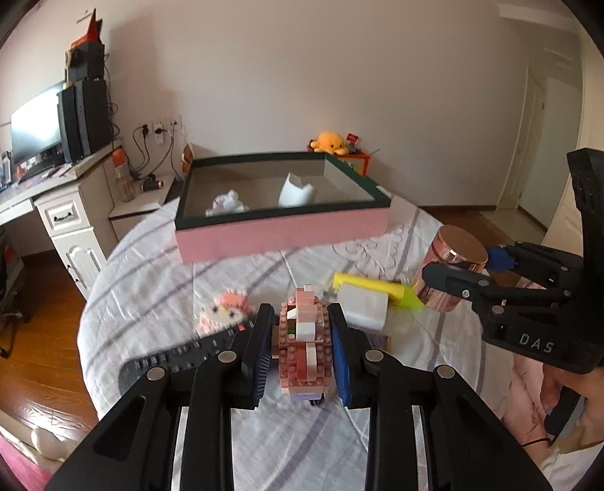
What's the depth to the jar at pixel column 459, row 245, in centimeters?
14.2 cm
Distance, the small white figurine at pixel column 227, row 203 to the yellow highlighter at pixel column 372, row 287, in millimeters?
195 mm
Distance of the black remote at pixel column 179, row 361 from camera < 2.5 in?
no
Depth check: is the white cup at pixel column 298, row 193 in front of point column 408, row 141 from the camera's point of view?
yes
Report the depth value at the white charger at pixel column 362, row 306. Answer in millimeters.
209 mm
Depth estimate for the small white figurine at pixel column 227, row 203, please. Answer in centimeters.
28.5 cm
